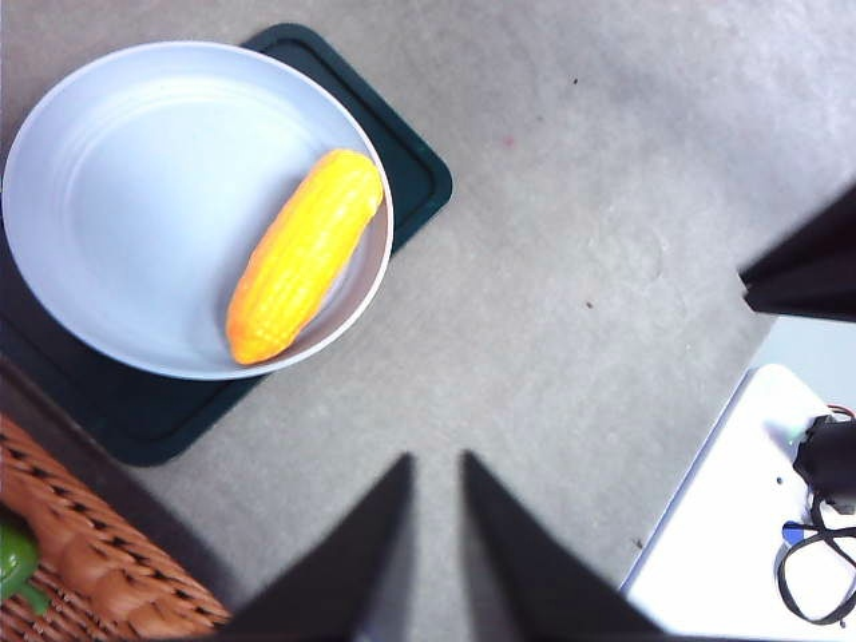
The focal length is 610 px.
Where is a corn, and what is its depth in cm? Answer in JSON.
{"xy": [310, 241], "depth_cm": 32.6}
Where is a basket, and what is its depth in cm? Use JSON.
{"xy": [114, 587], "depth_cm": 26.4}
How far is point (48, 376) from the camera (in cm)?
31.2
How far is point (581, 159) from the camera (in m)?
0.47
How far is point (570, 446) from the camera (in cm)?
40.4
